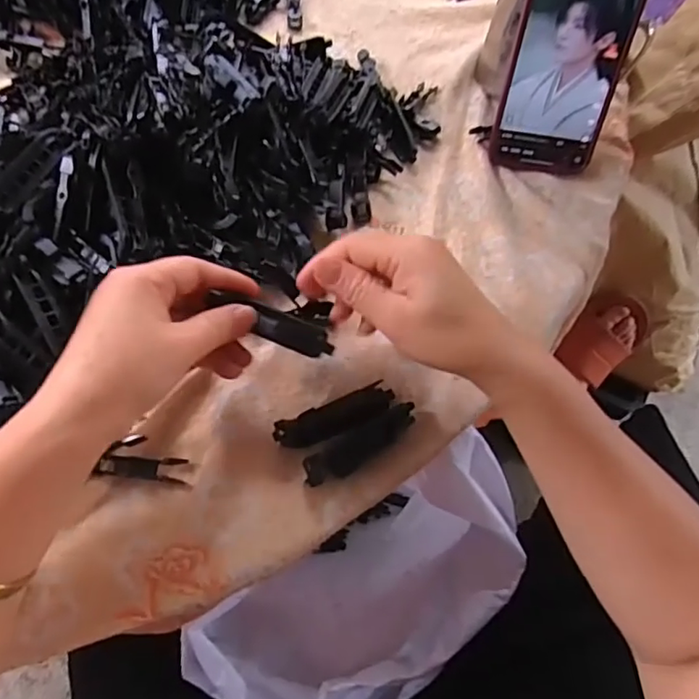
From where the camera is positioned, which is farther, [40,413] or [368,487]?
[368,487]

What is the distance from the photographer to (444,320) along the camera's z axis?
0.276 metres

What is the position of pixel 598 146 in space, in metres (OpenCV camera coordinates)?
(0.195, -0.160, 0.443)

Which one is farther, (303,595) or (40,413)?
(303,595)

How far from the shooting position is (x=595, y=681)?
16.66 inches

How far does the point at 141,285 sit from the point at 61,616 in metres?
0.176

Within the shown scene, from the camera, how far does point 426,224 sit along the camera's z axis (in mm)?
404

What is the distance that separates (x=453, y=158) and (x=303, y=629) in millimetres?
634

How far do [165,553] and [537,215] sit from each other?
1.109 feet

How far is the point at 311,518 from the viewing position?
1.022ft

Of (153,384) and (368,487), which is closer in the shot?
(153,384)

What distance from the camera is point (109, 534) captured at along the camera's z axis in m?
0.297

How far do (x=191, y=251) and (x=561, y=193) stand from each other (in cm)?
27.7

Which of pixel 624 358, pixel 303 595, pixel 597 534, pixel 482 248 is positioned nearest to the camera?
pixel 597 534

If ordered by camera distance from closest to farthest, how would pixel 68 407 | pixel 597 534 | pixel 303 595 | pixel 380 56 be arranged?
pixel 68 407, pixel 597 534, pixel 380 56, pixel 303 595

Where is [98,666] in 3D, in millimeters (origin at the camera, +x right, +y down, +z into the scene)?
(-229, 288, 495)

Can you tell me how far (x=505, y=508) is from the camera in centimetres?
52.3

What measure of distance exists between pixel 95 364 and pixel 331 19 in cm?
41.8

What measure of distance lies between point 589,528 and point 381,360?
152 mm

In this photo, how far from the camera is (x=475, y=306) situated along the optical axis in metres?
0.272

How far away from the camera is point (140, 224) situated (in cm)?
34.1

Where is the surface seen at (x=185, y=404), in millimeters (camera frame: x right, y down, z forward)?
(-100, 33, 332)

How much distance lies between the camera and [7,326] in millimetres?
314
